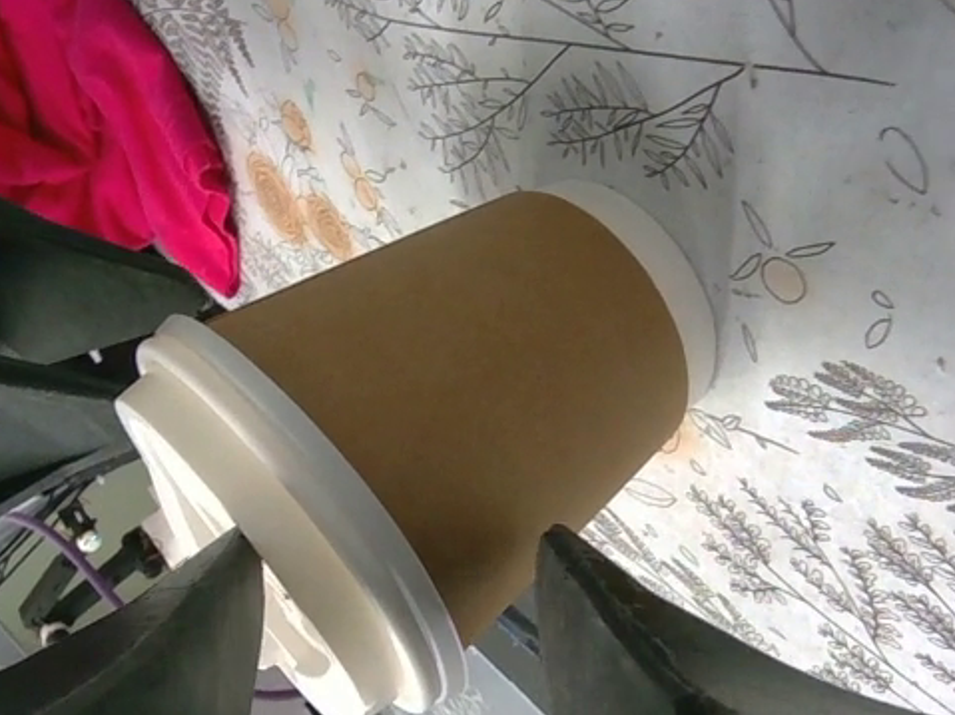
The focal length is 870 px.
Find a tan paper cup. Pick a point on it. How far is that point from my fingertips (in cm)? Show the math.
Where the fingertips would meet: pixel (400, 532), depth ≈ 14.9 cm
Tan paper cup: pixel (469, 375), depth ≈ 14.7 cm
Ahead = object depth - fingertip depth = 14.7 - 14.9 = -0.2 cm
Right of the fingertips ≈ 1.2 cm
Down from the fingertips ≈ -2.7 cm
Total distance = sqrt(ahead^2 + right^2 + down^2) = sqrt((-0.2)^2 + 1.2^2 + (-2.7)^2) = 3.0 cm
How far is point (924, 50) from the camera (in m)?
0.11
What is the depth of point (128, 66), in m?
0.36
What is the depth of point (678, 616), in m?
0.10
